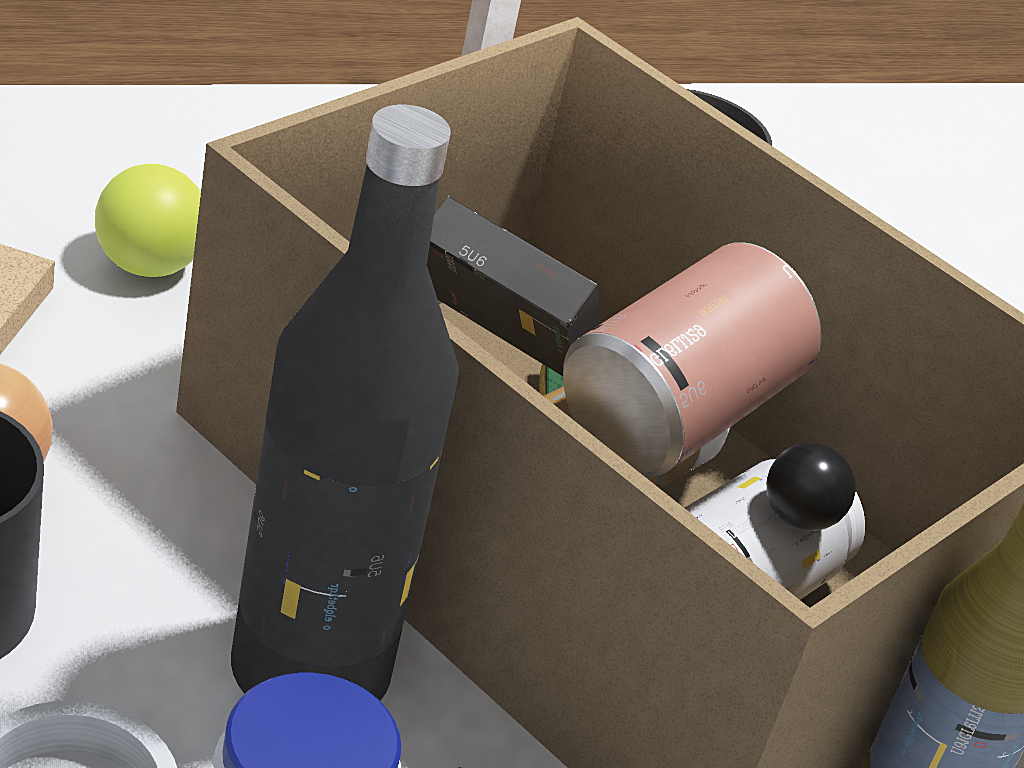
the box at x=509, y=285–the bottle at x=353, y=435 distance (centimetres): 18.0
the can at x=692, y=357 z-depth (centimetres): 93.0
the ball at x=149, y=219 range from camera (centimetres): 112.4
the box at x=509, y=285 distance from viewpoint (centimetres): 98.2
farther item, the surface at x=823, y=259 vs the bottle at x=353, y=435: surface at x=823, y=259
